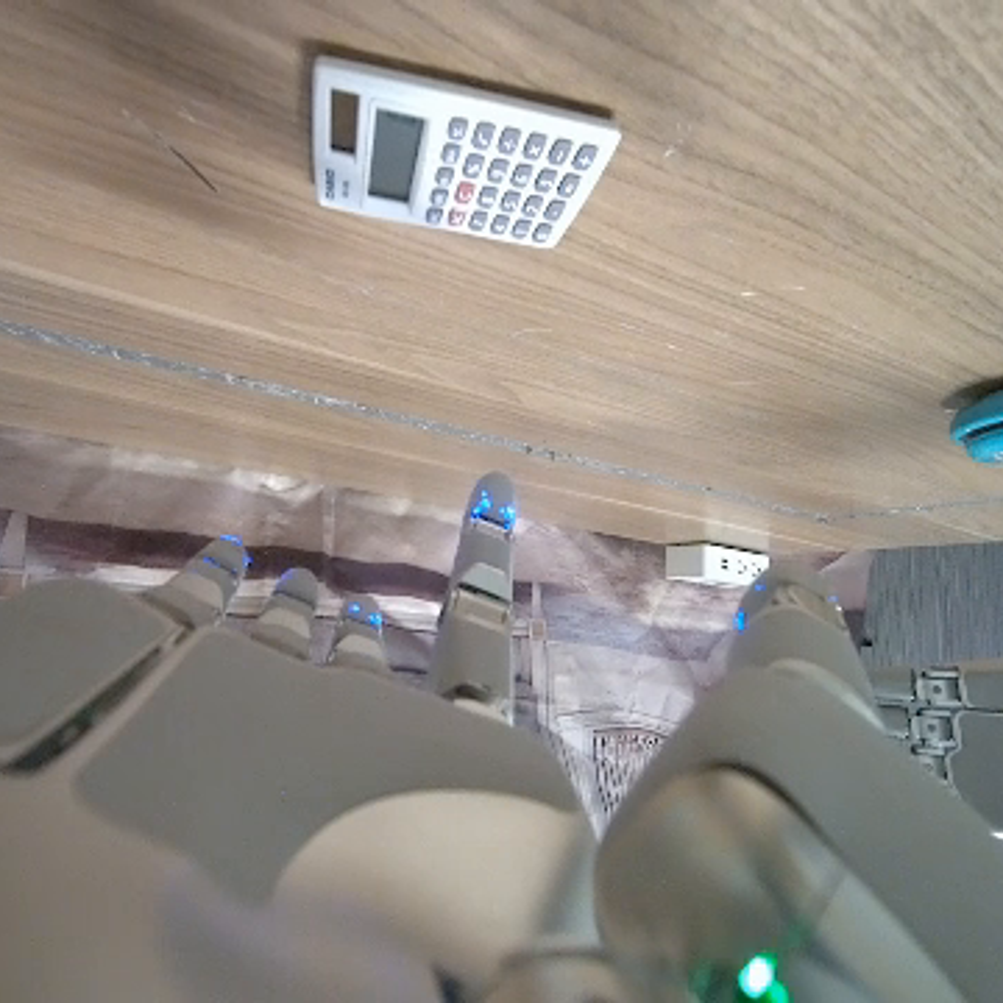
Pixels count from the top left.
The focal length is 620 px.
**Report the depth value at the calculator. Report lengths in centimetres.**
18.1 cm.

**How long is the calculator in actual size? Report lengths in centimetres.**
8.4 cm.

